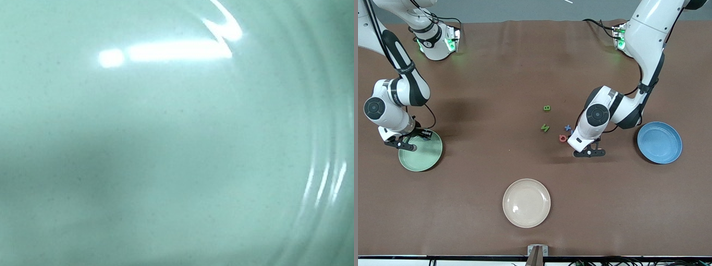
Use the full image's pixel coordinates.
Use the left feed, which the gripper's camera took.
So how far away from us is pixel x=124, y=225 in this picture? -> approx. 15.5 cm
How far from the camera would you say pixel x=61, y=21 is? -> approx. 14.6 cm
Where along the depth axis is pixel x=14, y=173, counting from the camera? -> approx. 14.8 cm
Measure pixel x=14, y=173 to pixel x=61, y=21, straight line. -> approx. 5.6 cm
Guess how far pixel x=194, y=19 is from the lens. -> approx. 15.0 cm
